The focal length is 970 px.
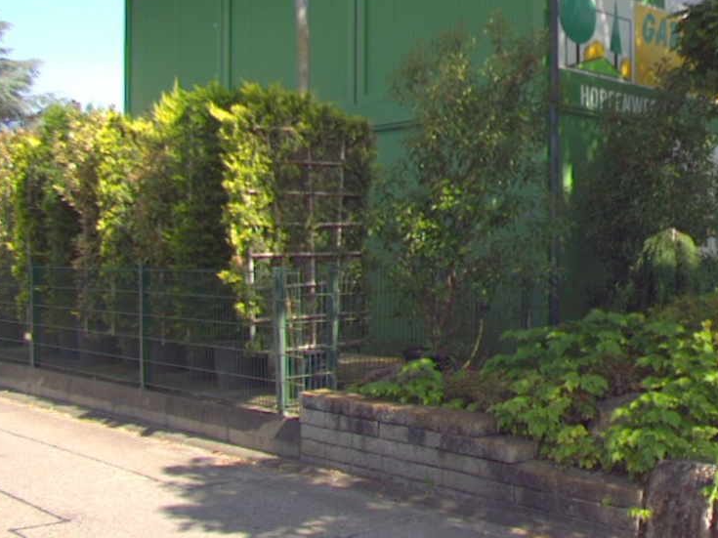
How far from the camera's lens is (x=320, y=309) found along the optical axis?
8.25 metres

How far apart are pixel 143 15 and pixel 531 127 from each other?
29.4 feet

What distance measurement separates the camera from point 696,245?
310 inches

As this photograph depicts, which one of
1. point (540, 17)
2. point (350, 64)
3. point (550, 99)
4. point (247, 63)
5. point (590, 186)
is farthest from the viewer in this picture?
point (247, 63)

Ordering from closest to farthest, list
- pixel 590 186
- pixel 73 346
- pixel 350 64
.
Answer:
pixel 590 186 < pixel 73 346 < pixel 350 64

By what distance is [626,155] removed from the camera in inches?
348

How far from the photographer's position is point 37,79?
60.3m

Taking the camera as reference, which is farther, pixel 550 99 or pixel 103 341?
pixel 103 341

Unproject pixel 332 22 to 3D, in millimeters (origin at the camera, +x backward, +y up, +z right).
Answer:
(-12036, 2919, -288)

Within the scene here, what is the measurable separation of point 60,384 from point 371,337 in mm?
3725

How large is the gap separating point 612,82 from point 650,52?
878 mm

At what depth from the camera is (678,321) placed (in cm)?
649

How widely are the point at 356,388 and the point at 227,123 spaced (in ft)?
8.18

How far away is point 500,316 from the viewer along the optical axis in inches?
317

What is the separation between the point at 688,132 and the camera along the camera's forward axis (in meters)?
9.00

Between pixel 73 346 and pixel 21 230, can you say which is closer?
pixel 73 346

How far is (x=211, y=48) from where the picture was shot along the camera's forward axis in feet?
46.9

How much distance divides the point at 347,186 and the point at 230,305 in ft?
4.80

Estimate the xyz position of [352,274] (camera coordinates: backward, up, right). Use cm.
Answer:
(-839, -4, -3)

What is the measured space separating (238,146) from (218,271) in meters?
1.44

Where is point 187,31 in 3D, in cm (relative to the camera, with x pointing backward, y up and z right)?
(-1488, 340, -244)

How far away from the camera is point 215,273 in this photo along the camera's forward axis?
8.61m
